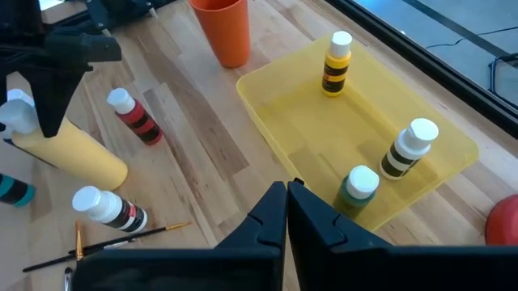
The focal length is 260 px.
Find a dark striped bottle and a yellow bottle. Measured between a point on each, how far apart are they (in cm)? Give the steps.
Dark striped bottle: pixel (410, 146), depth ≈ 27.4 cm
Yellow bottle: pixel (338, 52), depth ≈ 34.4 cm
Difference across the image ≈ 13.5 cm
Depth difference = 34.4 - 27.4 = 7.0 cm
Total distance = sqrt(difference across the image^2 + depth difference^2) = sqrt(13.5^2 + 7.0^2) = 15.2 cm
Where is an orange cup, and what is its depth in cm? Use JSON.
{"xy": [222, 14], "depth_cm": 36.2}
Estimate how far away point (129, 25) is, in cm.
56.7
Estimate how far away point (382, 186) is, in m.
0.340
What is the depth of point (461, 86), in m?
0.384
